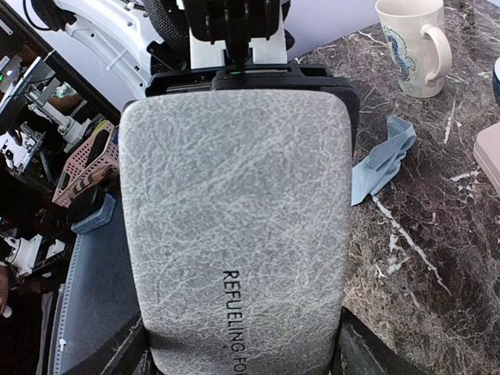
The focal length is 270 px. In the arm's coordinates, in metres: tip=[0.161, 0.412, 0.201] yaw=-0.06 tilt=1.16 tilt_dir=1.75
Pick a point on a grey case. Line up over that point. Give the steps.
Grey case: pixel (237, 176)
Going straight down, the gripper lands at: (243, 324)
Error right in the image ≈ 0.024 m, after correcting for the viewing angle (in raw pixels, the point is left of the landing spot)
Error up in the image ≈ 0.028 m
Image right, in the arm's axes = (cos(yaw), sin(yaw)) = (cos(-0.06), sin(-0.06)) = (0.998, -0.060)
Image up, in the arm's axes = (-sin(yaw), cos(yaw)) = (0.060, 0.998)
Move = error right × image right + error up × image up = 0.024 × (0.998, -0.060) + 0.028 × (0.060, 0.998) = (0.026, 0.027) m
New position = tip + move = (0.161, 0.412) + (0.026, 0.027) = (0.187, 0.439) m
Length of the move = √(0.026² + 0.027²) = 0.037 m
Lined up already (within 0.02 m)? 0.037 ≥ 0.02, so no
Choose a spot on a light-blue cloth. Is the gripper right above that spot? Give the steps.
Light-blue cloth: pixel (380, 166)
Going straight down, the gripper lands at: (243, 324)
Error right in the image ≈ 0.090 m
Error up in the image ≈ 0.182 m
Image right, in the arm's axes = (cos(yaw), sin(yaw)) = (cos(-0.06), sin(-0.06)) = (0.998, -0.060)
Image up, in the arm's axes = (-sin(yaw), cos(yaw)) = (0.060, 0.998)
Move = error right × image right + error up × image up = 0.090 × (0.998, -0.060) + 0.182 × (0.060, 0.998) = (0.101, 0.176) m
New position = tip + move = (0.161, 0.412) + (0.101, 0.176) = (0.262, 0.588) m
Length of the move = √(0.101² + 0.176²) = 0.203 m
Lined up (within 0.02 m)? 0.203 ≥ 0.02, so no
